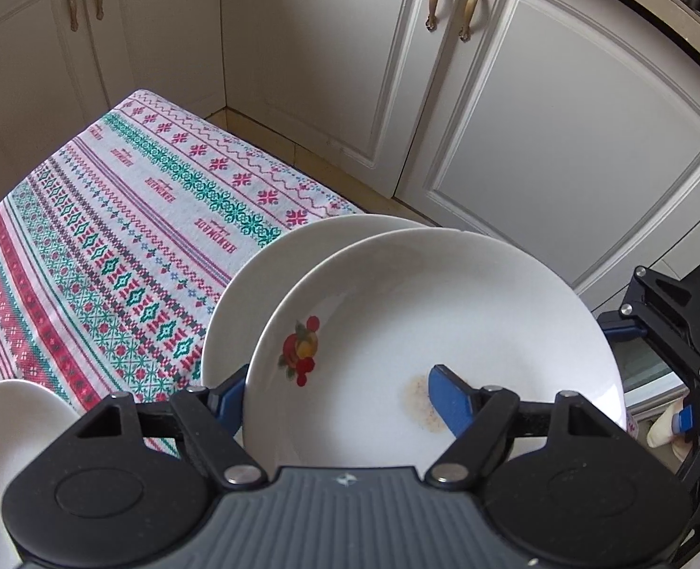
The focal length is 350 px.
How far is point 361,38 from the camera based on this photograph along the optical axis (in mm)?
595

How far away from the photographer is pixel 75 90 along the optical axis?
53.2cm

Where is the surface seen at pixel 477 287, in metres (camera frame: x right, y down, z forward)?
(0.064, 0.002, 0.169)

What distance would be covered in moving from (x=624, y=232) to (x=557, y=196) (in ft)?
0.547

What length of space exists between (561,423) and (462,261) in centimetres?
10.5

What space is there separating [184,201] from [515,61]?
0.568 m

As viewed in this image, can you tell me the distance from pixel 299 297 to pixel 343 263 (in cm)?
2.5

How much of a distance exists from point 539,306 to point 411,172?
2.283 ft

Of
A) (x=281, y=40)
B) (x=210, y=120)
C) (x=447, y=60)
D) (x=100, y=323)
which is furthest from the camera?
(x=210, y=120)

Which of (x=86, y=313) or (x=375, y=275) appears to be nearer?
(x=375, y=275)

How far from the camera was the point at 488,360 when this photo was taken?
16.5cm

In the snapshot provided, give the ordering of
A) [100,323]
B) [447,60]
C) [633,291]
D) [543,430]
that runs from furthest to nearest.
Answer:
[447,60] → [100,323] → [633,291] → [543,430]

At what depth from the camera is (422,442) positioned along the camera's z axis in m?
0.144

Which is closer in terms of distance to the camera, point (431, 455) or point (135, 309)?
point (431, 455)

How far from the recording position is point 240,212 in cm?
24.3

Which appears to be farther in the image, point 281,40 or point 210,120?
point 210,120

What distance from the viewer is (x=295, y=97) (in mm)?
832

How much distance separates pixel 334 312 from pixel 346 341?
0.014 metres

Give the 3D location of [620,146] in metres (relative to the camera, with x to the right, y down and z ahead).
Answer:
(0.475, -0.242, 0.446)

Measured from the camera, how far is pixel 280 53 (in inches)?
29.18

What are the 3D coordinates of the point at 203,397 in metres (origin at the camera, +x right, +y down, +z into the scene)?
(-0.047, 0.036, 0.103)

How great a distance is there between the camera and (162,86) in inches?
29.70

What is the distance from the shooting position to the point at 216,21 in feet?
2.396
